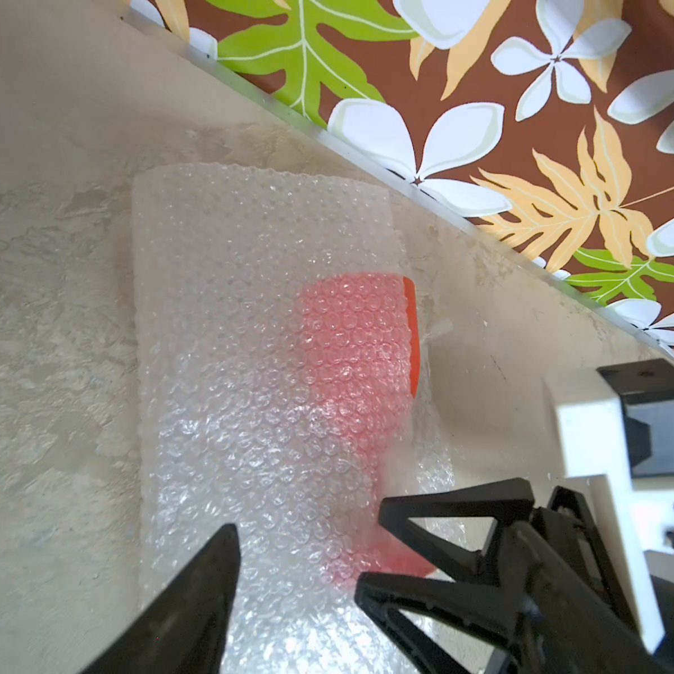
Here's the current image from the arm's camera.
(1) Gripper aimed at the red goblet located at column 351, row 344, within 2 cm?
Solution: Nope.
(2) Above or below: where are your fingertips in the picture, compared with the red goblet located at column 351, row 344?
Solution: Below.
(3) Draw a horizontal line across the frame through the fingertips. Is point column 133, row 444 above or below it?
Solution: Above.
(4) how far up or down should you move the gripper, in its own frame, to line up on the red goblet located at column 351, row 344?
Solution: 3.3 cm down.
